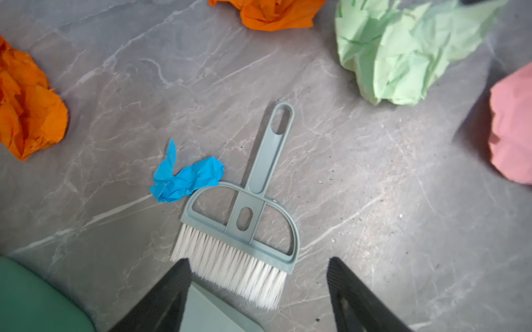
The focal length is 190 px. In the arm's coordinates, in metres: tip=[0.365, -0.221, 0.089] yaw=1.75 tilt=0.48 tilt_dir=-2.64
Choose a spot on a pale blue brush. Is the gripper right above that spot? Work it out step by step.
Pale blue brush: at (244, 218)
Going straight down, the gripper lands at: (271, 221)
Offset right in the image: about -0.024 m
Offset up in the image: about 0.001 m
Image right, in the arm's axes = (cos(yaw), sin(yaw)) = (cos(1.75), sin(1.75)) = (-0.178, 0.984)
Image up, in the arm's axes = (-sin(yaw), cos(yaw)) = (-0.984, -0.178)
Move = offset right * image right + offset up * image up = -0.024 * (-0.178, 0.984) + 0.001 * (-0.984, -0.178) = (0.003, -0.024) m
New position = tip + move = (0.365, -0.221) + (0.003, -0.024) = (0.368, -0.245) m
Length of the move = sqrt(0.003^2 + (-0.024)^2) = 0.024 m
Lined up (within 0.02 m)? 0.024 >= 0.02, so no
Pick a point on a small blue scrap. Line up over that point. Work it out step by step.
Small blue scrap: at (184, 179)
Going straight down, the gripper lands at: (271, 221)
Offset right in the image: about -0.079 m
Offset up in the image: about 0.036 m
Image right, in the arm's axes = (cos(yaw), sin(yaw)) = (cos(1.75), sin(1.75)) = (-0.178, 0.984)
Image up, in the arm's axes = (-sin(yaw), cos(yaw)) = (-0.984, -0.178)
Move = offset right * image right + offset up * image up = -0.079 * (-0.178, 0.984) + 0.036 * (-0.984, -0.178) = (-0.021, -0.084) m
New position = tip + move = (0.365, -0.221) + (-0.021, -0.084) = (0.344, -0.305) m
Length of the move = sqrt((-0.021)^2 + (-0.084)^2) = 0.087 m
Lined up before moving (within 0.02 m)? 0.087 >= 0.02, so no
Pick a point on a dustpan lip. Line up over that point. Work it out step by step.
Dustpan lip: at (212, 313)
Going straight down, the gripper lands at: (271, 221)
Offset right in the image: about -0.053 m
Offset up in the image: about -0.080 m
Image right, in the arm's axes = (cos(yaw), sin(yaw)) = (cos(1.75), sin(1.75)) = (-0.178, 0.984)
Image up, in the arm's axes = (-sin(yaw), cos(yaw)) = (-0.984, -0.178)
Move = offset right * image right + offset up * image up = -0.053 * (-0.178, 0.984) + (-0.080) * (-0.984, -0.178) = (0.088, -0.038) m
New position = tip + move = (0.365, -0.221) + (0.088, -0.038) = (0.453, -0.259) m
Length of the move = sqrt(0.088^2 + (-0.038)^2) = 0.096 m
Lined up before moving (within 0.02 m)? 0.096 >= 0.02, so no
